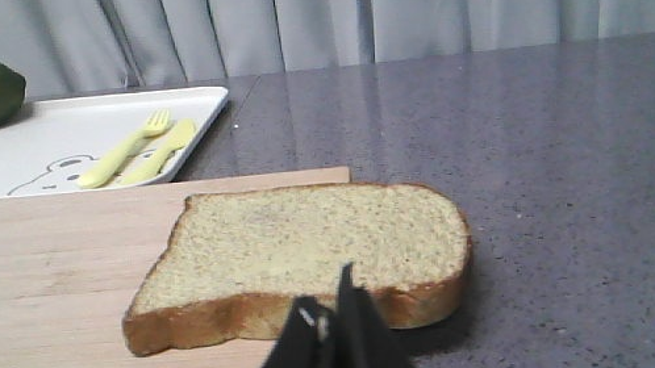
[request] Along the approach direction, how far must the gripper still advance to reach the bread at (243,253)?
A: 16.0 cm B: 65.2 cm C: 32.3 cm
[reply] A
[request] How far do I shift left or right to line up with the bread?
A: 3.9 cm to the right B: 3.9 cm to the left
[reply] B
